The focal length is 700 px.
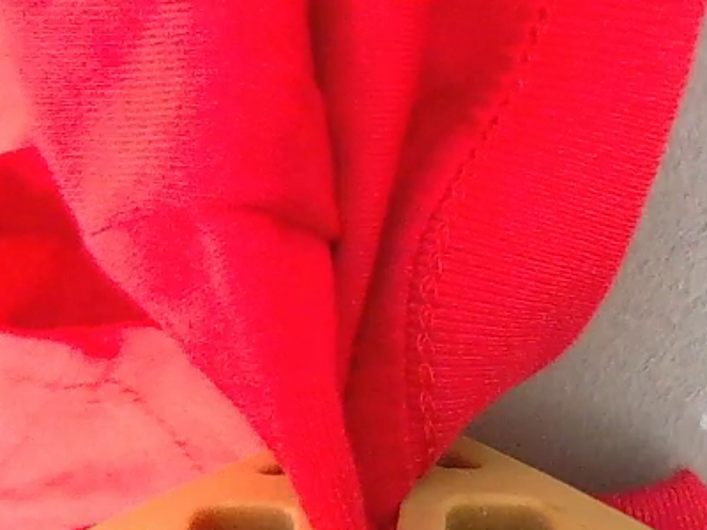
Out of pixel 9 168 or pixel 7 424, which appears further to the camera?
pixel 7 424

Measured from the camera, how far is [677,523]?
93 mm

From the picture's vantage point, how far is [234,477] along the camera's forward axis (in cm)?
7.9

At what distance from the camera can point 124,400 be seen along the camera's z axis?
0.13 m

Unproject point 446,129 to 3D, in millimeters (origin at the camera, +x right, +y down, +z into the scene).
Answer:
(10, -15, 74)

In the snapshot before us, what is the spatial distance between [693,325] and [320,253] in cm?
5.3

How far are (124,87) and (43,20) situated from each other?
0.01 meters

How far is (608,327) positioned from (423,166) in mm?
42

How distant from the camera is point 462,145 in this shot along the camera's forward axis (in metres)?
0.07

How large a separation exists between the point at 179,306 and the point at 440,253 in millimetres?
27

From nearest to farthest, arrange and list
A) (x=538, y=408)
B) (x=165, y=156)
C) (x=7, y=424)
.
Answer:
(x=165, y=156)
(x=538, y=408)
(x=7, y=424)

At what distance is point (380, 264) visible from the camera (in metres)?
0.07

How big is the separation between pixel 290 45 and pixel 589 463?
3.02 inches

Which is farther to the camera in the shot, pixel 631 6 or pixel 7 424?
pixel 7 424

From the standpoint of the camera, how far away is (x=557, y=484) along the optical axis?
0.08 m

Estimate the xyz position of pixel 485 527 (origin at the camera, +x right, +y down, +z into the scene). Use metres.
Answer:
(0.014, 0.027, 0.075)

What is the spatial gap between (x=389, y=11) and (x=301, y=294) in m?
0.03

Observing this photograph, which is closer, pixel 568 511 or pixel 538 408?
pixel 568 511

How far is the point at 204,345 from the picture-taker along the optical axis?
7.0 centimetres

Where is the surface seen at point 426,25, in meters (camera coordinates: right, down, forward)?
(0.008, -0.026, 0.073)

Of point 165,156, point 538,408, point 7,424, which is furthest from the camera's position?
point 7,424

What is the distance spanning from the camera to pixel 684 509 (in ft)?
0.31

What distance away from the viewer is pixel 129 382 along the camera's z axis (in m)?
0.13
